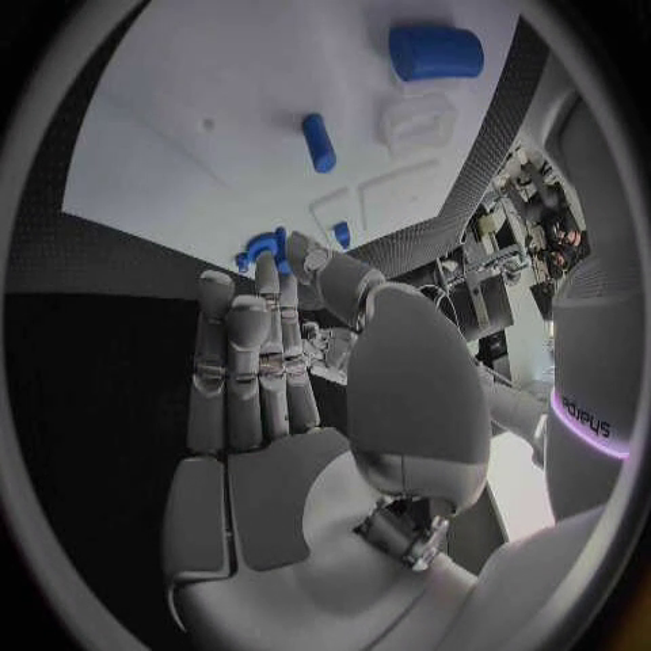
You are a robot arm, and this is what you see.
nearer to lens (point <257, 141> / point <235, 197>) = Point <257, 141>
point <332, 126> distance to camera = 11.7 centimetres
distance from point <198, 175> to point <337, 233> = 18.5 centimetres
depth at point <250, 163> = 12.6 centimetres
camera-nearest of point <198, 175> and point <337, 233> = Point <198, 175>
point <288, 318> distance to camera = 11.9 centimetres
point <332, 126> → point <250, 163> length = 7.5 centimetres
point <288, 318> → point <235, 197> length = 12.2 centimetres
